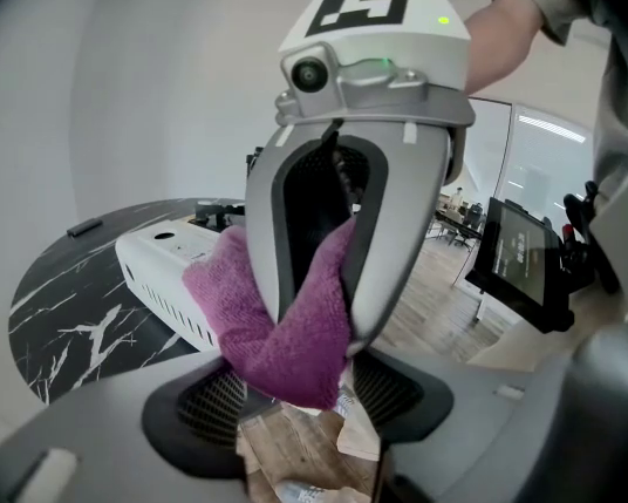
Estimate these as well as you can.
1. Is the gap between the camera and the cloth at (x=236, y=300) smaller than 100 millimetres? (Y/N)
Y.
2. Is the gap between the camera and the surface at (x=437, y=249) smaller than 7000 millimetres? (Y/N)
Y.
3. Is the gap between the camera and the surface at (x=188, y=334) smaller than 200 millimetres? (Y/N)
Y.
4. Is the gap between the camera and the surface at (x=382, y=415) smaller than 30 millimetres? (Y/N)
N.
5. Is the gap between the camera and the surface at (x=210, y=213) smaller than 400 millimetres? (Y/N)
Y.
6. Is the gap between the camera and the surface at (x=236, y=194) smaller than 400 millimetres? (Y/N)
N.
